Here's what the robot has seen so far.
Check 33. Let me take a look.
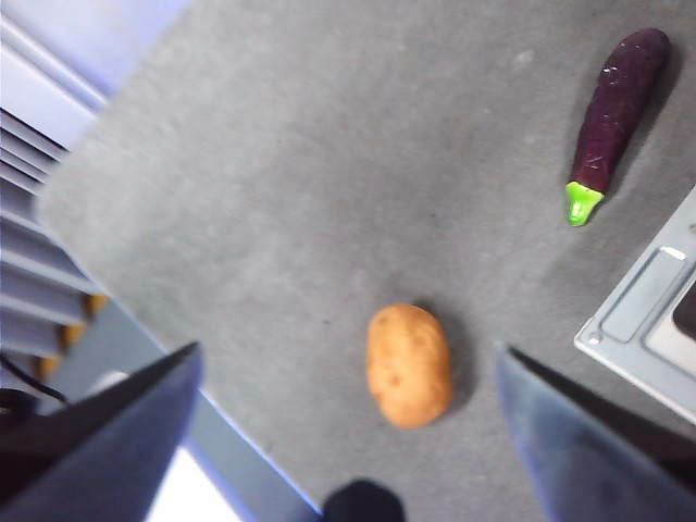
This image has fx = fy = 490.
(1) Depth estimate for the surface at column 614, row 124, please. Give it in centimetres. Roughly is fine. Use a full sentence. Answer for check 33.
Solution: The distance between the lens and the surface at column 614, row 124 is 37 cm.
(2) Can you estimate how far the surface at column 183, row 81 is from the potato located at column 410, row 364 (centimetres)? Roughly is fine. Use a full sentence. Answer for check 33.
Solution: Measured point to point, the potato located at column 410, row 364 and the surface at column 183, row 81 are 52 cm apart.
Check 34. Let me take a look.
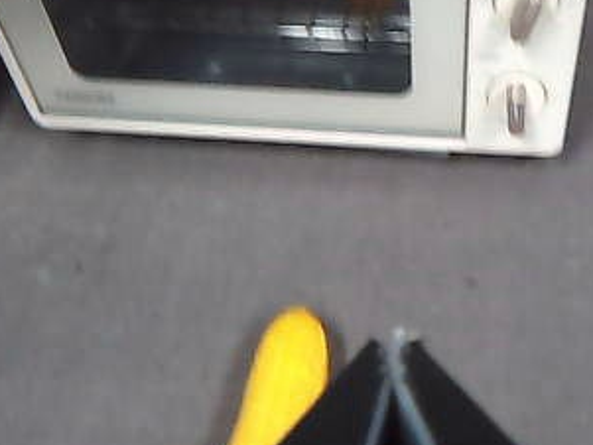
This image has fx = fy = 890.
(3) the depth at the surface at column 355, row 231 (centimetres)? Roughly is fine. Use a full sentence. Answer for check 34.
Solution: The estimated depth of the surface at column 355, row 231 from the camera is 58 cm.
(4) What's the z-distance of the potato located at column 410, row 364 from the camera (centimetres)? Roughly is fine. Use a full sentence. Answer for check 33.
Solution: The potato located at column 410, row 364 sits 34 cm from the camera.
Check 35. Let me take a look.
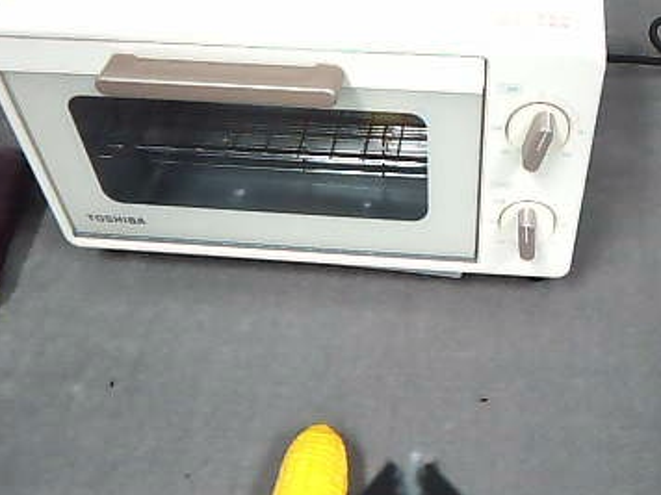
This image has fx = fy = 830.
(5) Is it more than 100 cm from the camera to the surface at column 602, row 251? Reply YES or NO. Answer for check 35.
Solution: NO.
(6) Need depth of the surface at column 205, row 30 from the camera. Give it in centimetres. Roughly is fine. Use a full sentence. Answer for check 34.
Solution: The camera is separated from the surface at column 205, row 30 by 55 cm.
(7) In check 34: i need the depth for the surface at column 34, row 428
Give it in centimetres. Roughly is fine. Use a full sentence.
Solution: The surface at column 34, row 428 has a depth from the camera of 52 cm.
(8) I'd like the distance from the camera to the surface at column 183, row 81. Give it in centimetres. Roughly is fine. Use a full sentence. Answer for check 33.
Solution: The distance from the camera to the surface at column 183, row 81 comes out to 66 cm.
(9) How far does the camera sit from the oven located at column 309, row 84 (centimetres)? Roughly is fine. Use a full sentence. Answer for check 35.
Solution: Seen from the camera, the oven located at column 309, row 84 lies at a depth of 47 cm.
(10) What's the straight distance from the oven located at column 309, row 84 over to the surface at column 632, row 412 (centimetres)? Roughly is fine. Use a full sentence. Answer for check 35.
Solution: The actual distance between the oven located at column 309, row 84 and the surface at column 632, row 412 is close to 29 cm.
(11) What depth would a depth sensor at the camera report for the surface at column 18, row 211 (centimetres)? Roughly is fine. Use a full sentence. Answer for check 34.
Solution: The image puts the surface at column 18, row 211 at a depth of 62 cm.
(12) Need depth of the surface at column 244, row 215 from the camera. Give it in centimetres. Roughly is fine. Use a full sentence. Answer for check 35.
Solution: From where the picture was taken, the surface at column 244, row 215 is about 58 cm away.
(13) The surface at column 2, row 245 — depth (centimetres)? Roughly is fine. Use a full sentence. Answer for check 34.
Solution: The surface at column 2, row 245 has a depth from the camera of 60 cm.
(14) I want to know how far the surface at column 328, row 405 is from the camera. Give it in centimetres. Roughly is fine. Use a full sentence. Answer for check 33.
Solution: Relative to the camera, the surface at column 328, row 405 sits at a depth of 41 cm.
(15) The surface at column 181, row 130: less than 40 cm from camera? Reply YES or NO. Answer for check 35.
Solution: NO.
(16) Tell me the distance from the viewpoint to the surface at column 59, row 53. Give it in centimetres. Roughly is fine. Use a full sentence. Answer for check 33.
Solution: Seen from the camera, the surface at column 59, row 53 lies at a depth of 136 cm.
